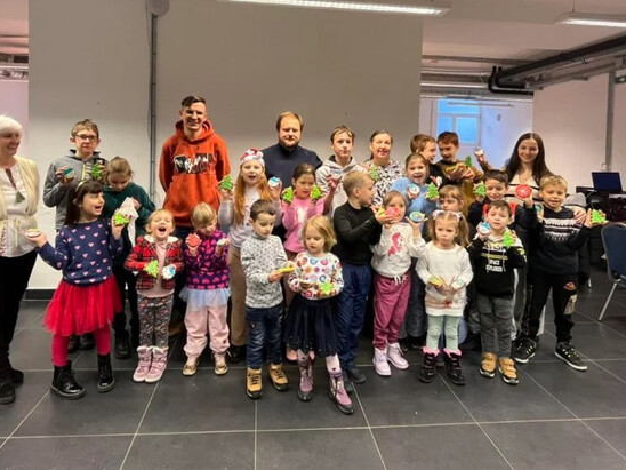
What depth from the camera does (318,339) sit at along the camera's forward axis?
8.91ft

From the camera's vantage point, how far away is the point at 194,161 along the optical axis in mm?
3236

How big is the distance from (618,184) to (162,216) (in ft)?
21.0

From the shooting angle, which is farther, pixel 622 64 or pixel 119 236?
pixel 622 64

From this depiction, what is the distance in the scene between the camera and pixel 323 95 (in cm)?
488

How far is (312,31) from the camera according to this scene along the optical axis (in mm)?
4787

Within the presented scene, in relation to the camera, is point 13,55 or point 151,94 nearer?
point 151,94

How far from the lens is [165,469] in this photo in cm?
213

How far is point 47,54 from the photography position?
14.2 ft

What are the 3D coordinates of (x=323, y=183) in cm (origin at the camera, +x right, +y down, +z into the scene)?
(7, -34, 324)

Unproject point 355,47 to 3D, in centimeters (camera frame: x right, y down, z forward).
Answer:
(43, -189, 488)

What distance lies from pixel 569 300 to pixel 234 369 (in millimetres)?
2333

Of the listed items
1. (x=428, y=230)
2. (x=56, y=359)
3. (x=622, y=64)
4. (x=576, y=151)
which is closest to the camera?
(x=56, y=359)

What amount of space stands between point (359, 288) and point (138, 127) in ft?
9.31

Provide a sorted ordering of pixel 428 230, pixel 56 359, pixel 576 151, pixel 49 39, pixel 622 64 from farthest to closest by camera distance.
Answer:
pixel 576 151 → pixel 622 64 → pixel 49 39 → pixel 428 230 → pixel 56 359

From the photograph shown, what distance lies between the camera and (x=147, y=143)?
4589 mm

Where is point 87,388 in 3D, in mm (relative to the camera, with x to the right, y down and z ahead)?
(-1348, 914, 2844)

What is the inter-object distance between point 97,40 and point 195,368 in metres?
3.21

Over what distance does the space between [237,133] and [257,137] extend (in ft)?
0.68

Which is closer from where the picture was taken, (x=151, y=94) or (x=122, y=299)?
(x=122, y=299)

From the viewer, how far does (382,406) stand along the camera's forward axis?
2752 mm

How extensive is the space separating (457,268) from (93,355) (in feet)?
8.26

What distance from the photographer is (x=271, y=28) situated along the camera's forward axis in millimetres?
4728
